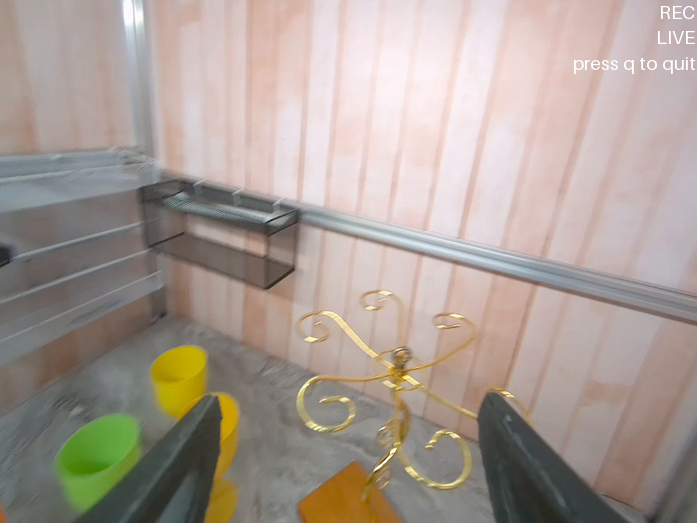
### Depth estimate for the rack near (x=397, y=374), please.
35.9 cm

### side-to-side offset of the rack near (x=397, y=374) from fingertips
5.7 cm to the right

